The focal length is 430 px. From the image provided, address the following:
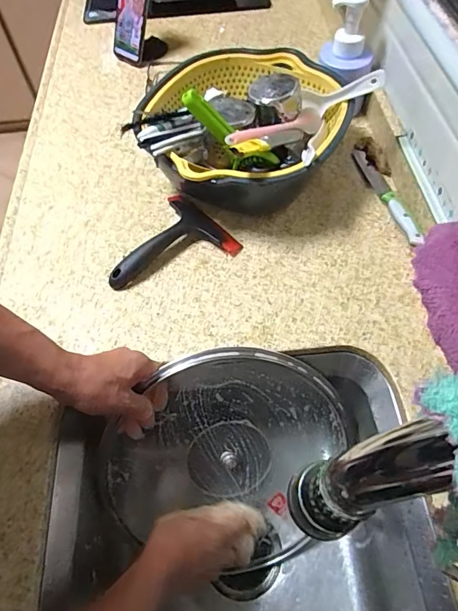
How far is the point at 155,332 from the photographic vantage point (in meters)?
0.527

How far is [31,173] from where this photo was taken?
69.3 cm

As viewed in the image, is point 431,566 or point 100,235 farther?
point 100,235

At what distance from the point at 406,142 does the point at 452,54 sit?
0.387ft

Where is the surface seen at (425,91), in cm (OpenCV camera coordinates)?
(27.1, -29.5, 59.2)

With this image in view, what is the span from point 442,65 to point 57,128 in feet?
2.003

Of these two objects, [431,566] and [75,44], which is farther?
[75,44]

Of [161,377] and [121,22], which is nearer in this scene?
[161,377]

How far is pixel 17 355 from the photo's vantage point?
1.259 feet

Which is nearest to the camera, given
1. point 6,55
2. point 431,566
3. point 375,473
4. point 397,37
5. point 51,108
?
point 375,473

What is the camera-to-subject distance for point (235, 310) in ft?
1.775

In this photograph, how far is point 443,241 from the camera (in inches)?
12.25

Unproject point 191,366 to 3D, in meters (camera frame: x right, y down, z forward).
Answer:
(-0.043, 0.071, 0.496)

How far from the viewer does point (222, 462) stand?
559 millimetres

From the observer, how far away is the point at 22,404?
483 mm

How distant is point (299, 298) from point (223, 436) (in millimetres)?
201

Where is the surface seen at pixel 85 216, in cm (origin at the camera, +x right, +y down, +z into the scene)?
(-21.4, -13.3, 63.9)

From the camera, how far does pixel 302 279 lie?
0.561 meters

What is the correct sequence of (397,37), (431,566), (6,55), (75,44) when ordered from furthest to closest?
(6,55), (75,44), (397,37), (431,566)

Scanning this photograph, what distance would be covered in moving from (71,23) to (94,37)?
0.072 m

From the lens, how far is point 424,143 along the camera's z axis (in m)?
0.584

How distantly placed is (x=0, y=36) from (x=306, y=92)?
159.0 cm

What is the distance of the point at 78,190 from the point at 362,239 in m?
0.434
